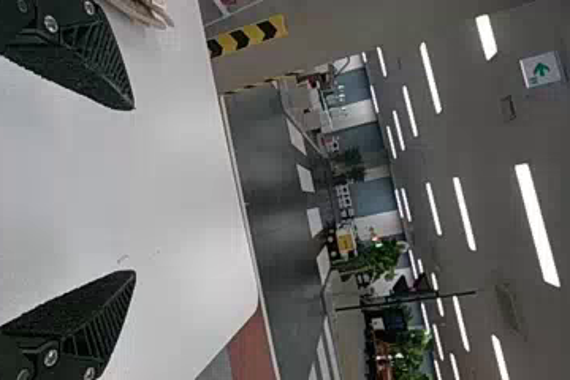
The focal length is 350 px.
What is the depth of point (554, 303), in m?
3.550
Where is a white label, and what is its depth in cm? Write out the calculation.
Location: (540, 67)
Endpoints: (538, 56), (545, 84)
Size in the image = √((545 − 538)² + (84 − 56)²) = 29 px
True size ≈ 22.0 cm
Distance = focal length × true size / size in the image = 350 × 22.0 / 29 = 265.5 cm
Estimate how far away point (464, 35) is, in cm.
428.3
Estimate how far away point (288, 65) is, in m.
2.767
